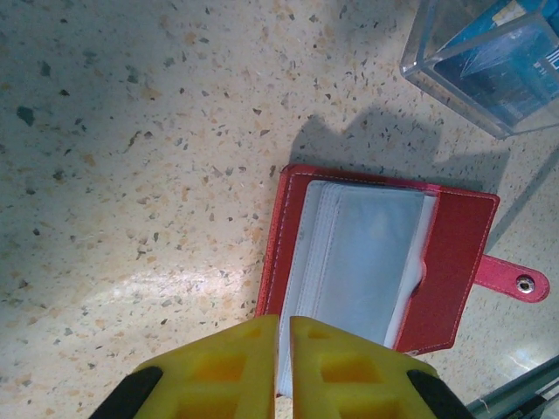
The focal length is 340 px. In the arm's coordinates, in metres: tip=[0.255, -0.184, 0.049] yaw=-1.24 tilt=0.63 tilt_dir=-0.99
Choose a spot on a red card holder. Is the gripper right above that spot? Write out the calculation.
Red card holder: pixel (455, 262)
Where the gripper would land: (222, 274)
Gap right in the picture ≈ 0.142 m
Gap up in the picture ≈ -0.033 m, ignoring height (the point only appears above the landing spot because of the viewpoint)
Picture right, in the arm's axes = (cos(yaw), sin(yaw)) = (cos(-1.24), sin(-1.24)) = (0.325, -0.946)
Picture up, in the arm's axes = (-sin(yaw), cos(yaw)) = (0.946, 0.325)
Move = gap right × picture right + gap up × picture up = 0.142 × (0.325, -0.946) + (-0.033) × (0.946, 0.325) = (0.015, -0.145) m
Target = tip + move = (0.255, -0.184) + (0.015, -0.145) = (0.270, -0.329) m
Distance to move = √(0.015² + (-0.145)²) = 0.146 m
Lined up (within 0.02 m)? 0.146 ≥ 0.02, so no
